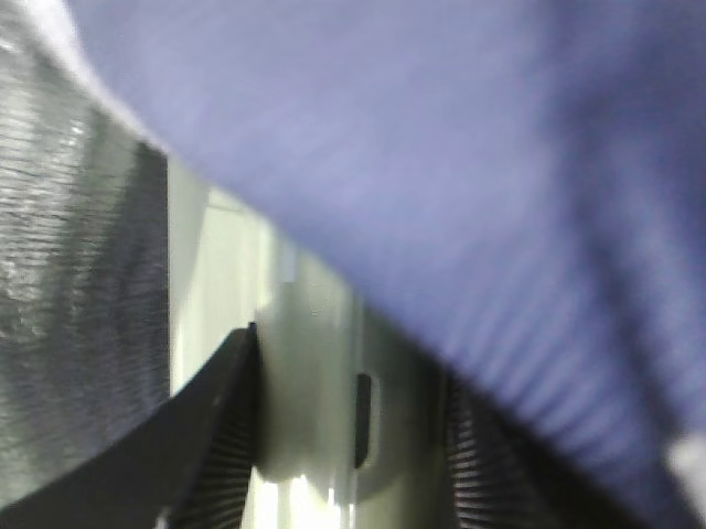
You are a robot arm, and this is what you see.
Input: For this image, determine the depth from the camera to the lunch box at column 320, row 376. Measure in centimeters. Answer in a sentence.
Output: The lunch box at column 320, row 376 lies at roughly 9 cm from the camera.
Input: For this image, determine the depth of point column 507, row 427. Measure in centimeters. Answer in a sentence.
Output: Point column 507, row 427 lies at roughly 8 cm from the camera.
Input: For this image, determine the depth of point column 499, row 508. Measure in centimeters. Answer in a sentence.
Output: Point column 499, row 508 lies at roughly 8 cm from the camera.
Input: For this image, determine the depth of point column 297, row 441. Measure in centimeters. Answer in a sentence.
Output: Point column 297, row 441 lies at roughly 9 cm from the camera.
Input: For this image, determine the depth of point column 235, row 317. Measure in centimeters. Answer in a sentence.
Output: Point column 235, row 317 lies at roughly 12 cm from the camera.
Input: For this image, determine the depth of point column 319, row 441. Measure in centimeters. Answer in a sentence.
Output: Point column 319, row 441 lies at roughly 9 cm from the camera.
